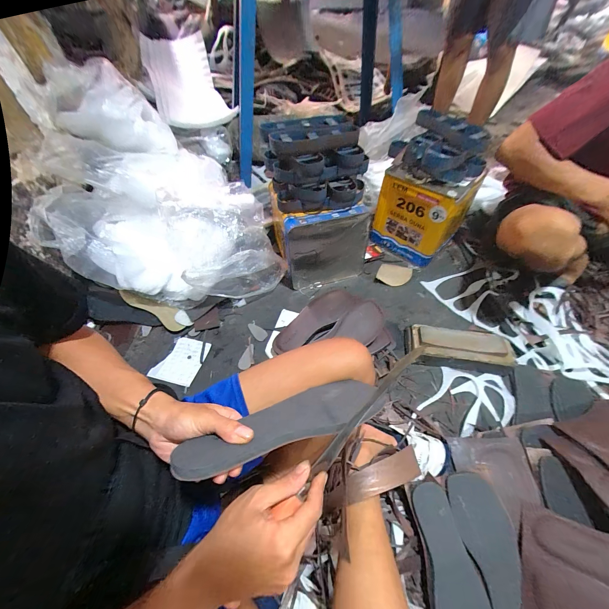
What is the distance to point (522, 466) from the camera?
0.480 m

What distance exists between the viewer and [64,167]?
0.720 m

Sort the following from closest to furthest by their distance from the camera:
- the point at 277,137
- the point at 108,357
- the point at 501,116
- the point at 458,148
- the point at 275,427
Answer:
the point at 275,427, the point at 108,357, the point at 277,137, the point at 458,148, the point at 501,116

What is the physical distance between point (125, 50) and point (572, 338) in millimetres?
2388

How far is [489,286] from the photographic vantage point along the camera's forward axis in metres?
0.812

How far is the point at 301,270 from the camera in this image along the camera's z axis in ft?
2.831

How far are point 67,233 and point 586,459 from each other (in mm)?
1176

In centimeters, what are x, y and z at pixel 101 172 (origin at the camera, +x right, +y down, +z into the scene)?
(-55.7, -36.2, 71.8)

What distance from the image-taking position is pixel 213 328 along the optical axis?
29.84 inches

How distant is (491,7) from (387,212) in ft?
2.320

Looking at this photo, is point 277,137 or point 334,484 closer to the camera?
point 334,484

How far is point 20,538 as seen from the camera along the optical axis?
26.8 centimetres

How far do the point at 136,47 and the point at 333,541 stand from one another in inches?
99.87

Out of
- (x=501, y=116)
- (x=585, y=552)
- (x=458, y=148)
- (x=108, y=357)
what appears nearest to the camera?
(x=108, y=357)

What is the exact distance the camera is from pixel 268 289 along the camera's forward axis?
2.685ft

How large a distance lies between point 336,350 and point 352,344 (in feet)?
0.096

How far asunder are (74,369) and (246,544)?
273 mm

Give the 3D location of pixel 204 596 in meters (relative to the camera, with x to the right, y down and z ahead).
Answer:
(-0.086, 0.253, 0.227)

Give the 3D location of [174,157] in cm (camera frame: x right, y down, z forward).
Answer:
(-44.9, -51.1, 90.6)

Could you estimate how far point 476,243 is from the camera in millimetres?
922

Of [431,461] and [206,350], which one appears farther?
[206,350]

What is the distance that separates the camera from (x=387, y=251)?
3.051 feet

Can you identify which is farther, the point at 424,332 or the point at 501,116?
the point at 501,116
